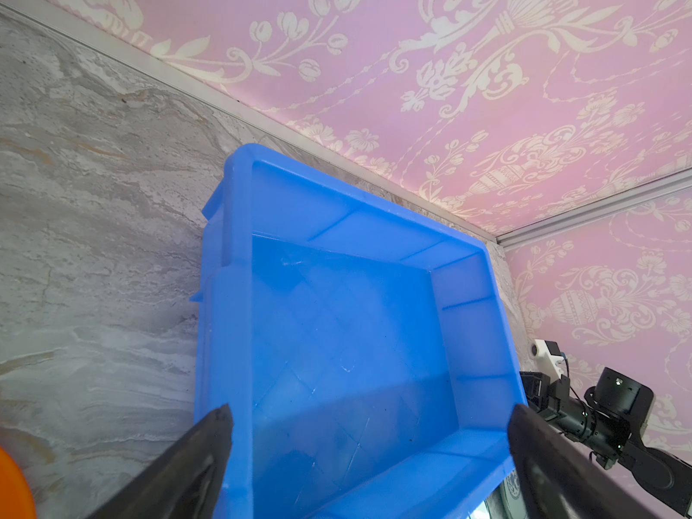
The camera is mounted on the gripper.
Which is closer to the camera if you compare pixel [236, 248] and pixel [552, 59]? pixel [236, 248]
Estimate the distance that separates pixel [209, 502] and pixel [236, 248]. approx. 10.1 centimetres
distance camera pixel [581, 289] approx. 67.4 centimetres
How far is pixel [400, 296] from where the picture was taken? approx. 38.8 centimetres
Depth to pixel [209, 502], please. approx. 8.7 centimetres
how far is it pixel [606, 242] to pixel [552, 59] approx. 54.9 centimetres
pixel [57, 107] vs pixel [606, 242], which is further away pixel [606, 242]
